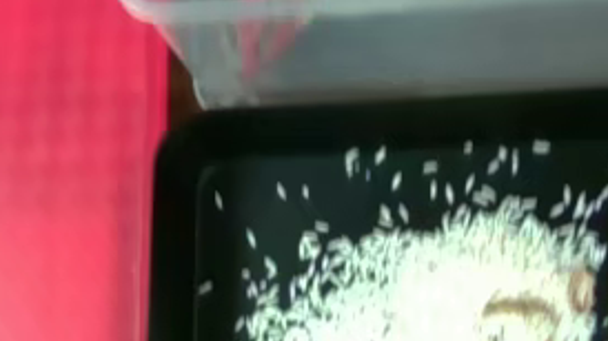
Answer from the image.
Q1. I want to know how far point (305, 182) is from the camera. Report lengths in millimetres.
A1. 335 mm

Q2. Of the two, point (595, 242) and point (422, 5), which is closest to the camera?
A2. Point (422, 5)

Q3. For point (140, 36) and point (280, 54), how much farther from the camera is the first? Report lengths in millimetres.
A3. 68 mm

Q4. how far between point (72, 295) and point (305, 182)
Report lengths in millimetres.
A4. 121 mm

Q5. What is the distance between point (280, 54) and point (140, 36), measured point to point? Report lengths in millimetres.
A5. 103 mm

